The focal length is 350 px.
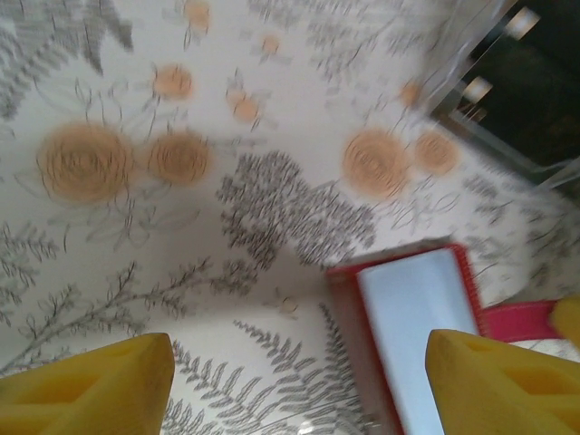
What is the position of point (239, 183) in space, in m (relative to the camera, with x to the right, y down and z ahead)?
(-0.027, -0.017, 0.179)

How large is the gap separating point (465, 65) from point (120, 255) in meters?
0.201

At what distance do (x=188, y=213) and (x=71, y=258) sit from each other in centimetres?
5.4

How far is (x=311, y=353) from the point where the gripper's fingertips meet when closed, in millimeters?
87

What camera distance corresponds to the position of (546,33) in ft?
0.582

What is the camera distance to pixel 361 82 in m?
0.207

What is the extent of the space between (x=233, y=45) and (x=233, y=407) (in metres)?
0.182

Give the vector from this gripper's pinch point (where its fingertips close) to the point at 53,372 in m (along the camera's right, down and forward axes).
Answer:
(-0.047, -0.006, -0.028)

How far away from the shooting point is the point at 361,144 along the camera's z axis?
0.656 feet

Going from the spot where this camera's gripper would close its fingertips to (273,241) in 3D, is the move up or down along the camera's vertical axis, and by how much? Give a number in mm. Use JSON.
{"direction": "up", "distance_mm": 23}

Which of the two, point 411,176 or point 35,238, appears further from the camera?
point 411,176

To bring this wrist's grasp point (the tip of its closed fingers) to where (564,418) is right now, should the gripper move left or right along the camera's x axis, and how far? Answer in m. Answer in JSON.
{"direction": "right", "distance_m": 0.039}

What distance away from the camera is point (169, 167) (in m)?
0.171

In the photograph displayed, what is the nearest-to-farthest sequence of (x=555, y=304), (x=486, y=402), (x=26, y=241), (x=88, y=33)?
(x=486, y=402)
(x=26, y=241)
(x=88, y=33)
(x=555, y=304)

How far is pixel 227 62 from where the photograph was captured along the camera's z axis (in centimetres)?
18.8

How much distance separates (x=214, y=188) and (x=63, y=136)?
0.072 metres

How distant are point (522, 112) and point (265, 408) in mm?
206

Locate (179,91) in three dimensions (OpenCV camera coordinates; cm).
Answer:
(-5.8, -6.4, 17.8)

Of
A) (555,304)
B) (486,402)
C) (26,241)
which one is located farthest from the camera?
(555,304)

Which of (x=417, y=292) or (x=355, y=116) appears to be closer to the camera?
(x=417, y=292)

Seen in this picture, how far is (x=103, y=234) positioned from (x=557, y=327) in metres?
0.237

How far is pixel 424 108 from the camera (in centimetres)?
21.4

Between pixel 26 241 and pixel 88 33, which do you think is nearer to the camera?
pixel 26 241

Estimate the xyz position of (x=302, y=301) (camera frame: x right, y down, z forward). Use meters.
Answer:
(0.005, 0.042, 0.177)

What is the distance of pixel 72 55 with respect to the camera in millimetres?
168

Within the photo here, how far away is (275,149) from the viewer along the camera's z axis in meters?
0.186

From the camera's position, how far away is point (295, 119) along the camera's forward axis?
192 millimetres
